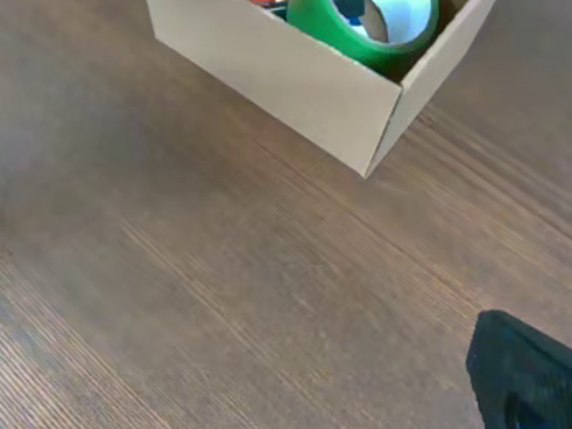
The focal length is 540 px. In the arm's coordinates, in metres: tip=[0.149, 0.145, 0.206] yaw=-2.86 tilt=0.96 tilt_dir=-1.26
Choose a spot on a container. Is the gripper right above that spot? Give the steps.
Container: at (272, 83)
Where the gripper would land: (236, 411)
Error right in the picture: about 0.025 m
Error up in the picture: about 0.187 m
Picture right, in the arm's axes = (cos(yaw), sin(yaw)) = (cos(-2.86), sin(-2.86)) = (-0.961, -0.278)
Picture up, in the arm's axes = (-sin(yaw), cos(yaw)) = (0.278, -0.961)
Move = error right * picture right + error up * picture up = 0.025 * (-0.961, -0.278) + 0.187 * (0.278, -0.961) = (0.028, -0.187) m
Goal = tip + move = (0.149, 0.145) + (0.028, -0.187) = (0.177, -0.042) m
Distance to move = sqrt(0.028^2 + (-0.187)^2) = 0.189 m
Lined up (within 0.02 m)? 0.189 >= 0.02, so no
